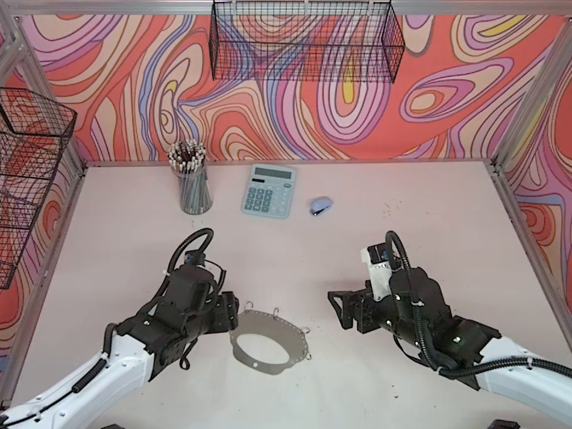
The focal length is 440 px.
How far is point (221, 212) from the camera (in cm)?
113.1
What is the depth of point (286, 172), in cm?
118.4
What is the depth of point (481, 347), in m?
0.59
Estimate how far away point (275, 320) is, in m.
0.94
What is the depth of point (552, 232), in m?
1.07
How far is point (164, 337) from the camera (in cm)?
59.6
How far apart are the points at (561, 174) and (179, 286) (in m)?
0.92
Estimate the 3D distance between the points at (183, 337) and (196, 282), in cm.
8.0
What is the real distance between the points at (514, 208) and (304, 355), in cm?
73.8
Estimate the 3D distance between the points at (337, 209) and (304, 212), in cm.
8.5
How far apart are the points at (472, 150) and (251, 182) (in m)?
0.65
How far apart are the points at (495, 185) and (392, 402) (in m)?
0.70
